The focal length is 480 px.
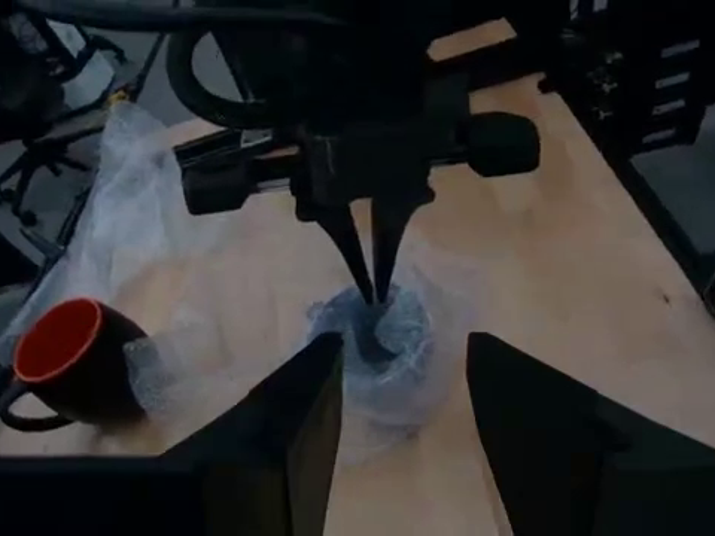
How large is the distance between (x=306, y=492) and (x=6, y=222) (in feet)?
9.370

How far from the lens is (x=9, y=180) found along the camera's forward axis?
2556 millimetres

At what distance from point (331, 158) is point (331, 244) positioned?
0.364 meters

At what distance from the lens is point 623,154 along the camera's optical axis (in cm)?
51.6

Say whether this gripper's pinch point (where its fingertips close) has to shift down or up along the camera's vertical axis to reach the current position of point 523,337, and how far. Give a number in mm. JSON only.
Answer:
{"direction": "down", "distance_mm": 40}

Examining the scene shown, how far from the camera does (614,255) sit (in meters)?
0.439

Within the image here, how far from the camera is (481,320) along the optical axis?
1.431ft

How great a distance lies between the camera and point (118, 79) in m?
3.269

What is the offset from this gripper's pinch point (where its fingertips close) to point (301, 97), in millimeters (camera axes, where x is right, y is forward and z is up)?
(-35, 102, 95)

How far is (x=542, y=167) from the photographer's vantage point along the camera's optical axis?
0.541 meters

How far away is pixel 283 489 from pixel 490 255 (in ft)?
1.478

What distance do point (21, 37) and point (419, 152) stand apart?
135.94 inches

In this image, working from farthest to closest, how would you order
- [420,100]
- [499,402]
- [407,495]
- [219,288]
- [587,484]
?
[219,288]
[407,495]
[420,100]
[499,402]
[587,484]

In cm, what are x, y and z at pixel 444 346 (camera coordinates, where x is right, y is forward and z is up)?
(7.8, 43.1, -7.0)

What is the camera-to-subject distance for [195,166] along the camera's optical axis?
0.245 metres

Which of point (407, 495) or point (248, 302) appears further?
point (248, 302)

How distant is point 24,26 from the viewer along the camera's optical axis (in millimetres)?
2781

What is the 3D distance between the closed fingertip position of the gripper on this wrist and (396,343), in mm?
237

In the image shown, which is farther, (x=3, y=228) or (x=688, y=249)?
(x=3, y=228)

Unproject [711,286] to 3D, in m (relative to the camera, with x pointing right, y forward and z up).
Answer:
(0.273, 0.367, -0.014)

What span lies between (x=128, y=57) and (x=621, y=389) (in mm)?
3999

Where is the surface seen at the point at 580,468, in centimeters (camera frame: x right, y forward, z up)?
(2.9, 6.2, -2.6)

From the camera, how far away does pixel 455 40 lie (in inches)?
30.58

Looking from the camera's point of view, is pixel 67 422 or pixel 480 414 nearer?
pixel 480 414

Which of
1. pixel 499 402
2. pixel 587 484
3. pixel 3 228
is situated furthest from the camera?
pixel 3 228

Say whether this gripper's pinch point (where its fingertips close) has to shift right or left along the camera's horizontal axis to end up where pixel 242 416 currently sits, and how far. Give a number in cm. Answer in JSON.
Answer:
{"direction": "left", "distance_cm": 2.7}

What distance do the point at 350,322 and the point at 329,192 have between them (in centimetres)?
17.7
